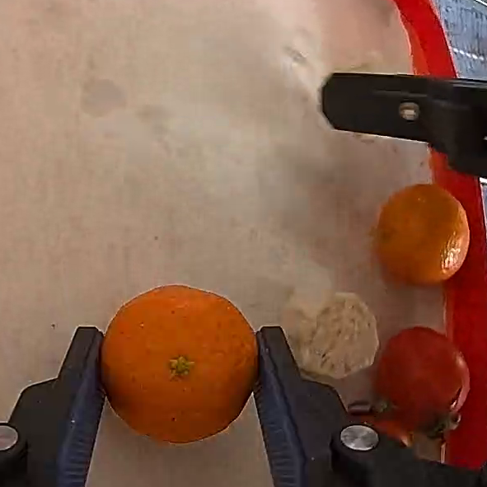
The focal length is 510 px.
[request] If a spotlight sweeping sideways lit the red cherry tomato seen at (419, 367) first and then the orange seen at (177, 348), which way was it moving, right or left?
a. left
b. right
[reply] a. left
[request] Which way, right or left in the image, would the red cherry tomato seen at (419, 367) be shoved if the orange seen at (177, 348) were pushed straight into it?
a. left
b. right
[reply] b. right
